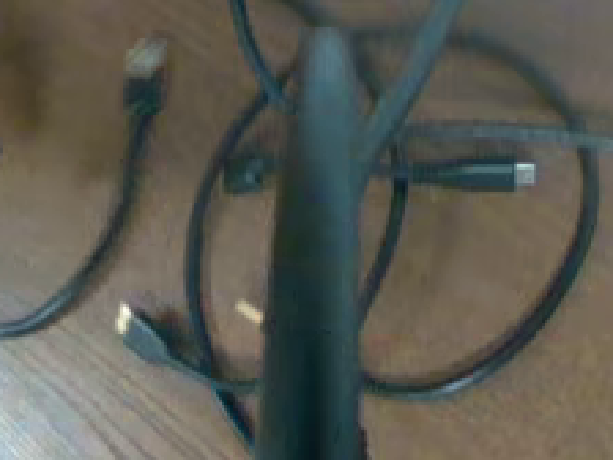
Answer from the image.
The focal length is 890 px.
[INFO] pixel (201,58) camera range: 42.2 cm
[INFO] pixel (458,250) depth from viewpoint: 34.6 cm
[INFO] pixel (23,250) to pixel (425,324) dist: 19.8 cm
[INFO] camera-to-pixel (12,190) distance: 43.4 cm
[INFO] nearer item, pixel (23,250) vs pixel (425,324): pixel (425,324)
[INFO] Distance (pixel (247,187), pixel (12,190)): 12.7 cm
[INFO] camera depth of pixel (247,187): 38.7 cm
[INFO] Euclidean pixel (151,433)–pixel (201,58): 17.5 cm
